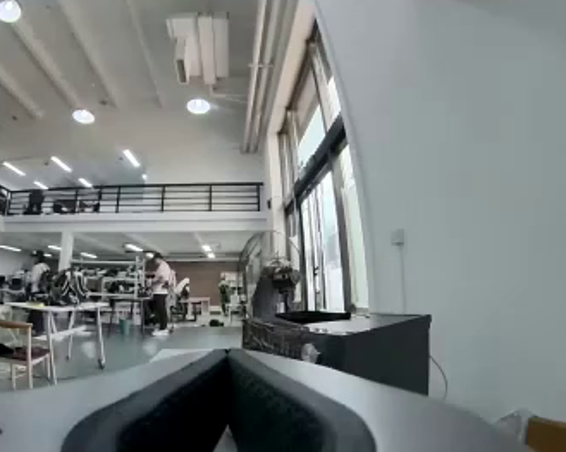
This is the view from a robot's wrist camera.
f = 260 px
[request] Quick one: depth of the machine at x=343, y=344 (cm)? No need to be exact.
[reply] 65
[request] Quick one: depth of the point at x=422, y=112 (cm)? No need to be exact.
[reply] 127
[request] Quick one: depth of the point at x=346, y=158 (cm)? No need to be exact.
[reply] 293
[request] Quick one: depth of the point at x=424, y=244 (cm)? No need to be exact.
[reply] 133
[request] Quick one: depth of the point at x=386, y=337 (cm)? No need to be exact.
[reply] 75
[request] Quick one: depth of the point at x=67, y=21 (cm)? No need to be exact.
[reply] 309
